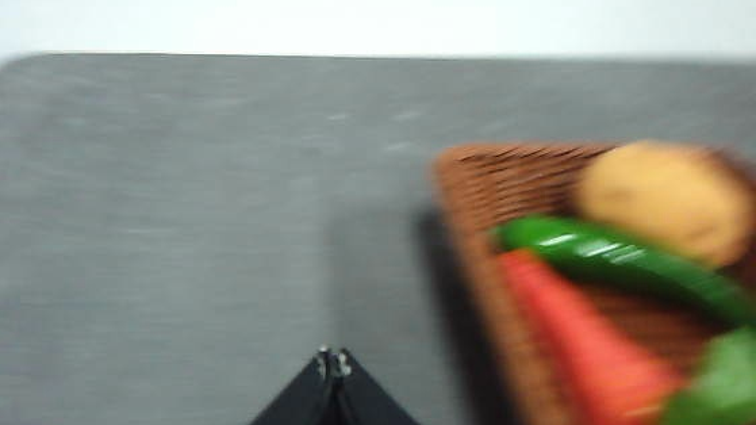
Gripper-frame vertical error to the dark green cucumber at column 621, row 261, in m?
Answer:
Down 0.050 metres.
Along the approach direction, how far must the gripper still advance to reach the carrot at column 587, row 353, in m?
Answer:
0.108 metres.
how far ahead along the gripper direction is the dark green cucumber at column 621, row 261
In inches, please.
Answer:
7.3 inches.
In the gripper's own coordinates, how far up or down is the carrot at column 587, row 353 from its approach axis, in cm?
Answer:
Down 6.0 centimetres.
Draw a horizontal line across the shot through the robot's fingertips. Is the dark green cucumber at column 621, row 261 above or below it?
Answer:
Above.
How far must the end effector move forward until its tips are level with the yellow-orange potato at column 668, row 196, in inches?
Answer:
7.8 inches.
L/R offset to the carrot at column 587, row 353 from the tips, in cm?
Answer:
Right 10.5 centimetres.
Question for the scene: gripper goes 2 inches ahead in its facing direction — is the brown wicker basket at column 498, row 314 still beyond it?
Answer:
Yes.
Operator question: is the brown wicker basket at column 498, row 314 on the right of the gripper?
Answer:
Yes.
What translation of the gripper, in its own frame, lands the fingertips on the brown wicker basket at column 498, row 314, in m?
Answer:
Right 0.067 metres, down 0.042 metres and forward 0.109 metres.
